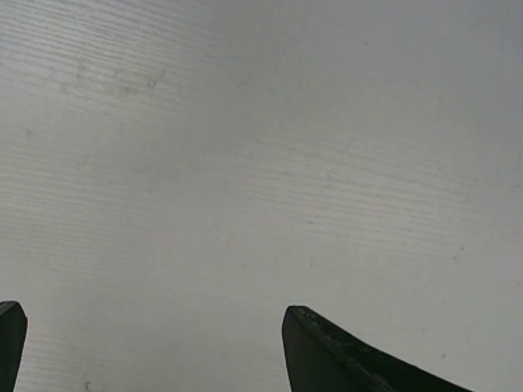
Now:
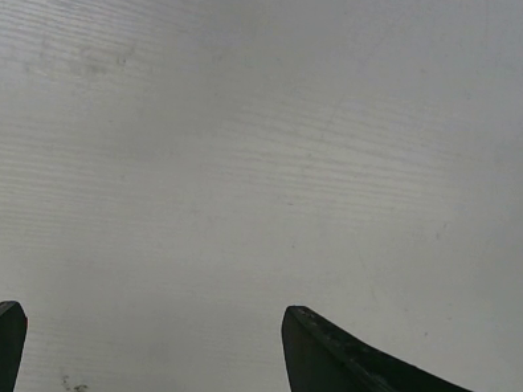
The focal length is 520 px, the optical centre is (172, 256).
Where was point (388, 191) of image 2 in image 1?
[406, 213]
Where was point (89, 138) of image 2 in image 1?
[119, 154]
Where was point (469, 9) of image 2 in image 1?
[484, 41]
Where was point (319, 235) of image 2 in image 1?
[338, 253]
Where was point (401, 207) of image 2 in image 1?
[419, 228]
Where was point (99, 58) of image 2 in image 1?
[132, 81]
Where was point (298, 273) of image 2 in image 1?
[316, 290]
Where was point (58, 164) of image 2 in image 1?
[90, 178]
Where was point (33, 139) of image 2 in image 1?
[67, 154]
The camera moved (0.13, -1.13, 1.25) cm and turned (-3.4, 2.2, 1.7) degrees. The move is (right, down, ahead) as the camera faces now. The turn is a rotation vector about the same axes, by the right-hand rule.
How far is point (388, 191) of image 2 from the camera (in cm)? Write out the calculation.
Match in image 1: (406, 213)
Lens distortion: small
Corrected for the turn = (406, 213) rotated by (3.4, -2.2, -1.7) degrees = (382, 176)
Disparity in y = 176 - 191 = -15 px
Pixels from centre = 176 - 256 = -80 px
Depth = (focal length * move down - pixels from centre * move ahead) / disparity = (520 * (-1.13) - (-80) * 1.25) / (-15) = (-587.6 - (-100)) / (-15) = -487.6 / (-15) = 32.5 cm
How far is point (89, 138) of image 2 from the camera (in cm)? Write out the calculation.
Match in image 1: (119, 154)
Lens distortion: small
Corrected for the turn = (119, 154) rotated by (3.4, -2.2, -1.7) degrees = (94, 123)
Disparity in y = 123 - 138 = -15 px
Pixels from centre = 123 - 256 = -133 px
Depth = (focal length * move down - pixels from centre * move ahead) / disparity = (520 * (-1.13) - (-133) * 1.25) / (-15) = (-587.6 - (-166.25)) / (-15) = -421.35 / (-15) = 28.1 cm
